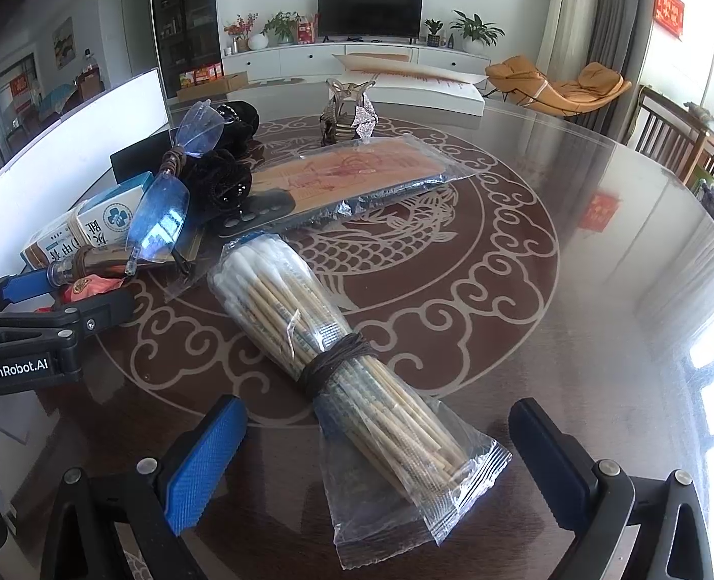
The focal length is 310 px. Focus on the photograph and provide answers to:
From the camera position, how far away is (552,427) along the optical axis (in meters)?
0.076

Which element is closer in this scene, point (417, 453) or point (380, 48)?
point (417, 453)

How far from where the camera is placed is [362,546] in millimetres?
81

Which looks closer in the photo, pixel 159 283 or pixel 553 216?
pixel 159 283

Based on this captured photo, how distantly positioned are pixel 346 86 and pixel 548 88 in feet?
5.668

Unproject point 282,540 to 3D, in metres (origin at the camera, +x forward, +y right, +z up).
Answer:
(0.082, -0.028, -0.087)

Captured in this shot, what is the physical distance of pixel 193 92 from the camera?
7.202 ft

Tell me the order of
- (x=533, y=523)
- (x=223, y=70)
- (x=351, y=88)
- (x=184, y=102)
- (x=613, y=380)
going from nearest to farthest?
(x=533, y=523)
(x=613, y=380)
(x=351, y=88)
(x=184, y=102)
(x=223, y=70)

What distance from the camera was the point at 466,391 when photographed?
0.119 metres

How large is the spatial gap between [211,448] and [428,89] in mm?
427

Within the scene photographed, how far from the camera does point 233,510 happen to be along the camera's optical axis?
88mm

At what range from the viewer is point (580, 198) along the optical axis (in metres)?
0.226

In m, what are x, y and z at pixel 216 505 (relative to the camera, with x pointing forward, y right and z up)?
(0.089, -0.055, -0.080)

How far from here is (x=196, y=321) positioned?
143 millimetres

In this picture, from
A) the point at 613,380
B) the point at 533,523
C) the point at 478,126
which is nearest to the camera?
the point at 533,523

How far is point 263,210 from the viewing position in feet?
0.585

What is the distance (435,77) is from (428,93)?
0.299 feet

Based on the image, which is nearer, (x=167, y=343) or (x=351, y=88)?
(x=167, y=343)

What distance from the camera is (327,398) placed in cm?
9.5

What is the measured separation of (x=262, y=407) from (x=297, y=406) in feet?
0.047

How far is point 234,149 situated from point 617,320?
313mm

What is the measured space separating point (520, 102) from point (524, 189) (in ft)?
6.121

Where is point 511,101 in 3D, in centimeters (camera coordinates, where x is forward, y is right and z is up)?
(154.3, 95.1, 122.1)
